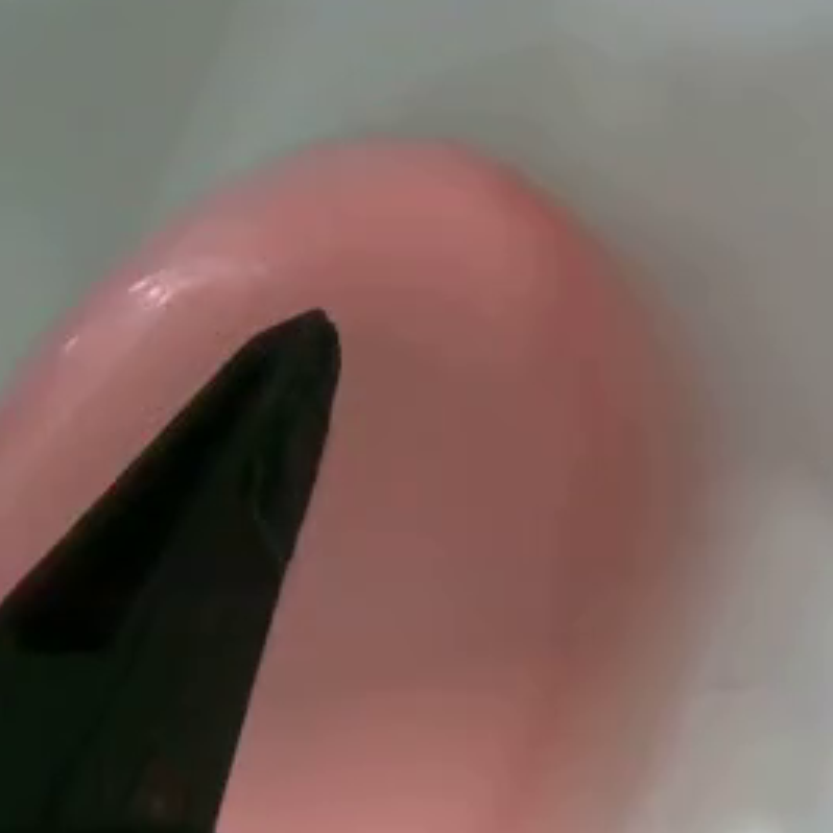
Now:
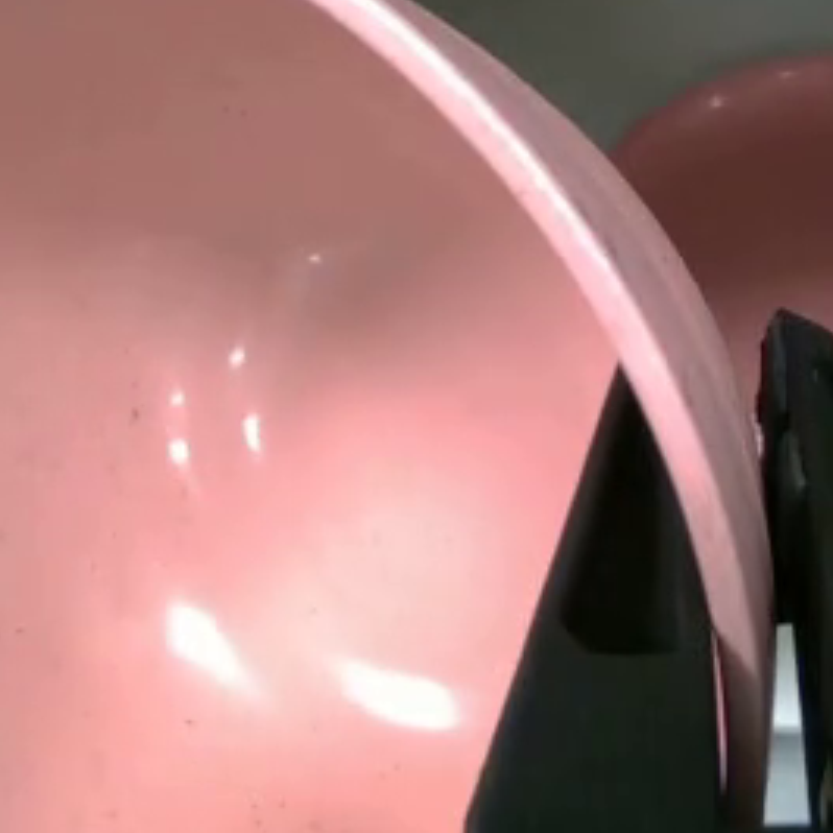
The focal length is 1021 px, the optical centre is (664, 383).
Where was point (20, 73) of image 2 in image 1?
out of view
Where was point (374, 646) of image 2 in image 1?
out of view
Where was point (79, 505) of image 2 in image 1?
out of view
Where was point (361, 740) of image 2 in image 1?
out of view
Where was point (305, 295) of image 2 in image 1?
out of view
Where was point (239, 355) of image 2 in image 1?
out of view
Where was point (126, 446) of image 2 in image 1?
out of view
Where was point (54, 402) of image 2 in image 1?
out of view
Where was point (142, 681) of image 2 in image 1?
out of view
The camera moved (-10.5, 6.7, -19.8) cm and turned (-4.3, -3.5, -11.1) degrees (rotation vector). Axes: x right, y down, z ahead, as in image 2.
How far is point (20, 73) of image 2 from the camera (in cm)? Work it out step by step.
In image 1: out of view, so can't triangulate
Depth ~ 12.1 cm
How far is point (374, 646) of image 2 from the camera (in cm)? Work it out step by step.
In image 1: out of view, so can't triangulate
Depth ~ 16.0 cm
